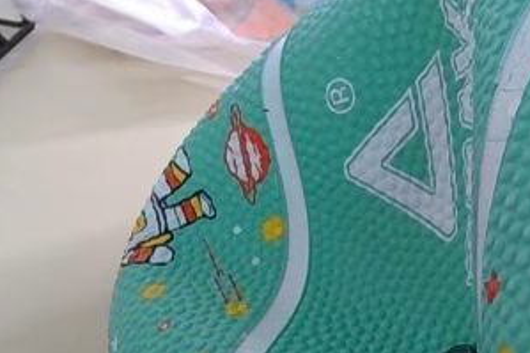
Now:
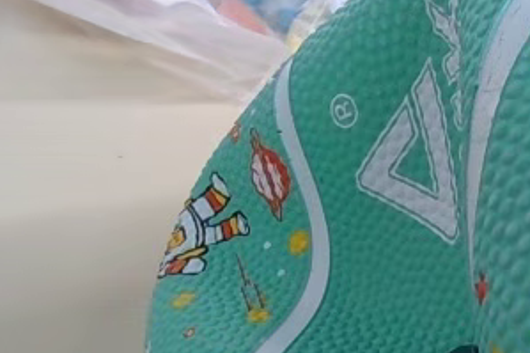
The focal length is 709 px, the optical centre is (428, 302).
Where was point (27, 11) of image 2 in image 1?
[72, 44]
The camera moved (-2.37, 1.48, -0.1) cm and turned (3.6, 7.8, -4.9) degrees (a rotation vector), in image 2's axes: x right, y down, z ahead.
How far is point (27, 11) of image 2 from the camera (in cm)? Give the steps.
In image 1: (72, 44)
Lens distortion: small
Corrected for the turn = (72, 44) rotated by (-3.6, -7.8, 4.9) degrees = (-24, 40)
Parallax in x = -24 - 27 = -51 px
Pixels from centre = -24 - 428 = -452 px
Depth = (focal length * move right - pixels from centre * move ahead) / parallax = (709 * (-2.37) - (-452) * (-0.1)) / (-51) = (-1680.33 - 45.2) / (-51) = -1725.53 / (-51) = 33.8 cm
